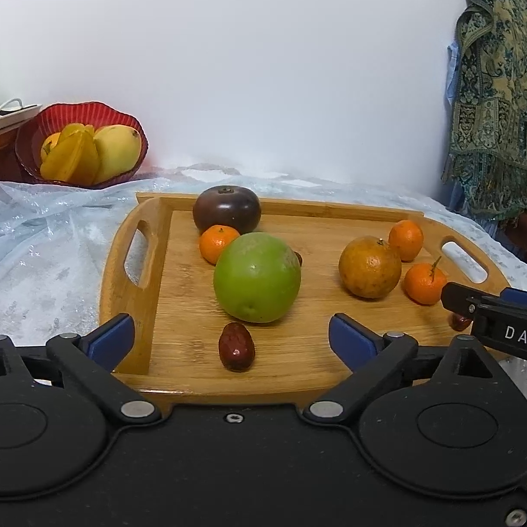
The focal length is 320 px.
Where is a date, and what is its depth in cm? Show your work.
Pixel: (236, 346)
Endpoints: (218, 346), (254, 346)
Apparent span = 254 − 218 = 36 px
Actual span ≈ 2.1 cm
Distance from the camera = focal length × actual span / apparent span = 320 × 2.1 / 36 = 18.7 cm
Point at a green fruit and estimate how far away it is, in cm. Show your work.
Pixel: (258, 268)
Endpoints: (217, 262), (297, 294)
Apparent span = √((297 − 217)² + (294 − 262)²) = 86 px
Actual span ≈ 5.5 cm
Distance from the camera = focal length × actual span / apparent span = 320 × 5.5 / 86 = 20.5 cm
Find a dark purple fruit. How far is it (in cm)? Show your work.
Pixel: (234, 206)
Endpoints: (193, 209), (260, 210)
Apparent span = √((260 − 193)² + (210 − 209)²) = 67 px
Actual span ≈ 6.5 cm
Distance from the camera = focal length × actual span / apparent span = 320 × 6.5 / 67 = 31.0 cm
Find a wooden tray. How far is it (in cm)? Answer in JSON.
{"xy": [174, 362], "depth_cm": 18.2}
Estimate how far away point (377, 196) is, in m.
0.547
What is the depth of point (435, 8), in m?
0.501
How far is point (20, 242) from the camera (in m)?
0.285
